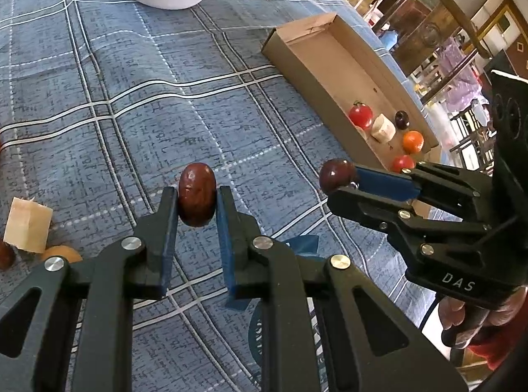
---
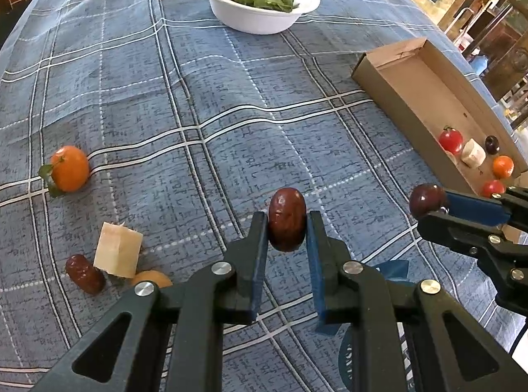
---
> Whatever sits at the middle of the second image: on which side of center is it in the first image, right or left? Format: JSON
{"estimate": "left"}
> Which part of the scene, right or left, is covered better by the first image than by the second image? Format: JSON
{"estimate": "right"}
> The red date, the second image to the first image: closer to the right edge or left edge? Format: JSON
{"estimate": "left edge"}
